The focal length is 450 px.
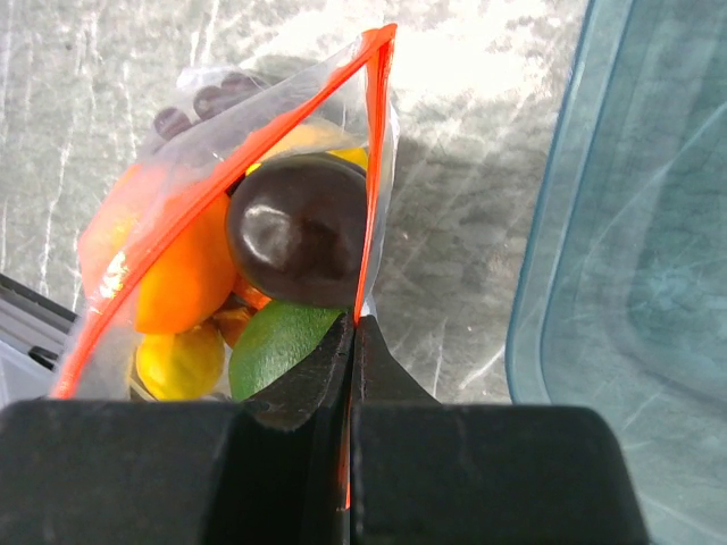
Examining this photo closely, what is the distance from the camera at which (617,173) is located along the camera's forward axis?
0.220 metres

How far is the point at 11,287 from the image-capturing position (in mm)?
545

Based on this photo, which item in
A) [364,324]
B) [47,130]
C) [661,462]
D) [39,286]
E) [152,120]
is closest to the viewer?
[364,324]

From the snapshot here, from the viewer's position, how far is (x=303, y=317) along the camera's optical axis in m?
0.172

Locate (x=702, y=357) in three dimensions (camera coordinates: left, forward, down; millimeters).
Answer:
(-167, 223, 44)

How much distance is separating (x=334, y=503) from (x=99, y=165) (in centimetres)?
43.3

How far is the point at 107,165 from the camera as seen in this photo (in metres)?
0.398

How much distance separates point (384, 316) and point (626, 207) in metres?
0.157

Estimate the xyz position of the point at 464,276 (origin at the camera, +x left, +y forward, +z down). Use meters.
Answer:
(-0.056, 0.270, 0.004)

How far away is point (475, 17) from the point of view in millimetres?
231

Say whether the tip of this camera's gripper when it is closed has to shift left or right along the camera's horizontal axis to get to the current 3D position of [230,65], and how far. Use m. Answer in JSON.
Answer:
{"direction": "left", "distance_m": 0.094}

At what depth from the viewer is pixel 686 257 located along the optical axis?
21.5cm

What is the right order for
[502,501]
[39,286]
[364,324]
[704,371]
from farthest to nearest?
[39,286]
[704,371]
[364,324]
[502,501]

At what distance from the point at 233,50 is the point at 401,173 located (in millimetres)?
150

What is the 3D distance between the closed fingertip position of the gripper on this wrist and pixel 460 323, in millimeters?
144

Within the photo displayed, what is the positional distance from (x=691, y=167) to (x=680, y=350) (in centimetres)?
9.2

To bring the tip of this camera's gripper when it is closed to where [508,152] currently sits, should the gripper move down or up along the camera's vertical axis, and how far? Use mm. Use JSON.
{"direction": "up", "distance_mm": 82}

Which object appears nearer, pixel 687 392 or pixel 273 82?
pixel 687 392

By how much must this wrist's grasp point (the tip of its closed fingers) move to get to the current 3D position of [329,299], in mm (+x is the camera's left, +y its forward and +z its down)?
(10, 14, -8)

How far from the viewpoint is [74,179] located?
42.7cm

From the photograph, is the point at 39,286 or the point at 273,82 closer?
the point at 273,82

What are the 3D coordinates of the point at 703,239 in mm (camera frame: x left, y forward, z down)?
(-158, 210, -15)

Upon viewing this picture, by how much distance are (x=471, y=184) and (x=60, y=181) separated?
16.20 inches

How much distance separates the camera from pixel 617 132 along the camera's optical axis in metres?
0.215

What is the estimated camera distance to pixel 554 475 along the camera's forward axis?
3.1 centimetres

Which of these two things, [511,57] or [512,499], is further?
[511,57]
